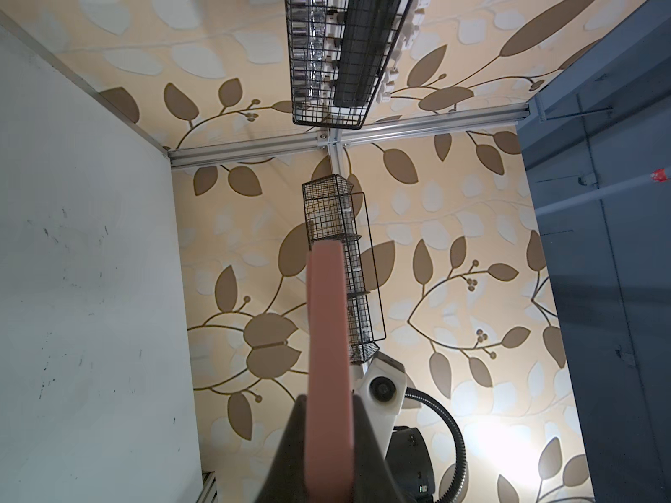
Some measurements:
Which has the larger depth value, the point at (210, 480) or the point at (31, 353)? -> The point at (210, 480).
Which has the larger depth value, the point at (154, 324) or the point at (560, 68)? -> The point at (560, 68).
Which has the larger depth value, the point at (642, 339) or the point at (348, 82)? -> The point at (642, 339).
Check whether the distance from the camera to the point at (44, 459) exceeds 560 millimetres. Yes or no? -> no
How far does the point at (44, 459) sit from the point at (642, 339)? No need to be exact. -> About 3525 millimetres.
